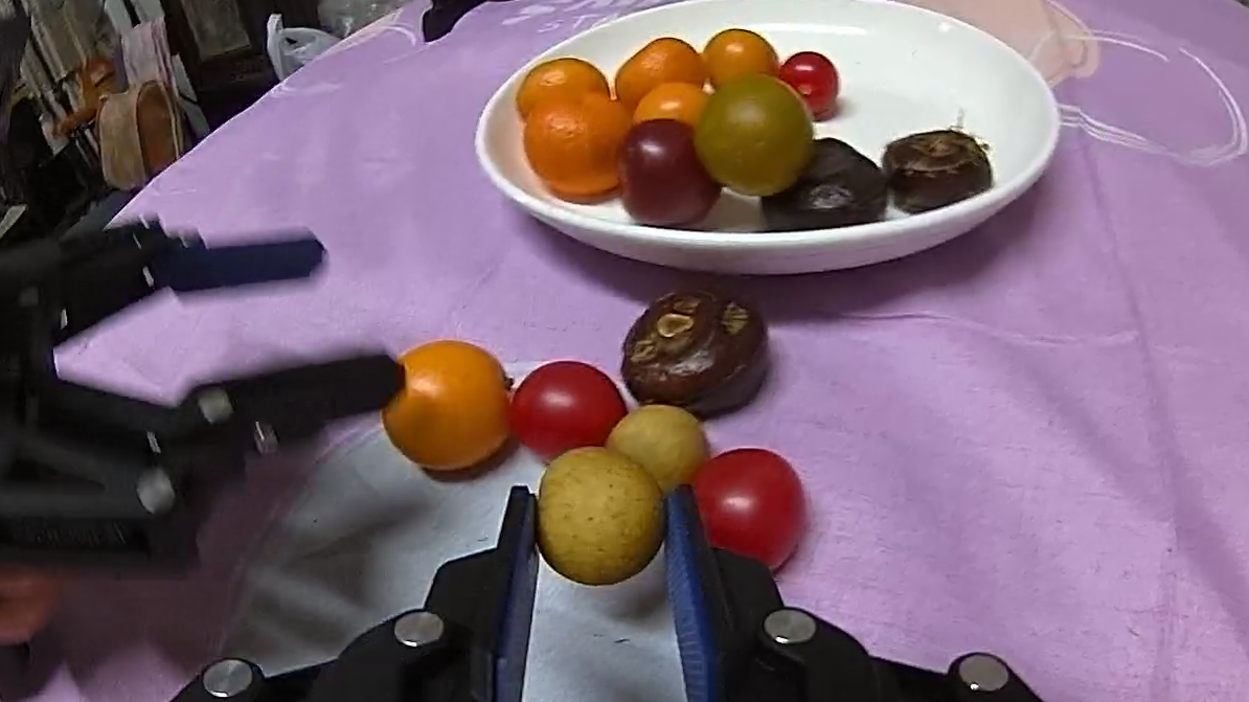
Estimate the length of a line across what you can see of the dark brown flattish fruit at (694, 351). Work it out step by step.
Real size ≈ 4.0 cm
Edge pixels: (626, 336), (768, 368)
Size in the image = √((768 - 626)² + (368 - 336)²) = 146 px
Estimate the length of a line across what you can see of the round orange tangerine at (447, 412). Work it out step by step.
Real size ≈ 3.7 cm
Edge pixels: (446, 339), (449, 475)
Size in the image = √((449 - 446)² + (475 - 339)²) = 136 px
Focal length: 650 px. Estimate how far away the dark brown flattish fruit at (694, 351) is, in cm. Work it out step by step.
Distance = focal length · real size / size in the image = 650 · 4.0 / 146 = 17.8 cm
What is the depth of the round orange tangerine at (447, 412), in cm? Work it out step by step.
Distance = focal length · real size / size in the image = 650 · 3.7 / 136 = 17.7 cm
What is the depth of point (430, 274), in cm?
25.0
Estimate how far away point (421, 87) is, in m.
0.406
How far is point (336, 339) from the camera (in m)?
0.238
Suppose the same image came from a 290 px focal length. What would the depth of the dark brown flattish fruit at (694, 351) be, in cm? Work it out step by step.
Distance = focal length · real size / size in the image = 290 · 4.0 / 146 = 7.9 cm
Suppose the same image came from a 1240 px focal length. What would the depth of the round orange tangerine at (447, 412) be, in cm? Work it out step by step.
Distance = focal length · real size / size in the image = 1240 · 3.7 / 136 = 33.7 cm
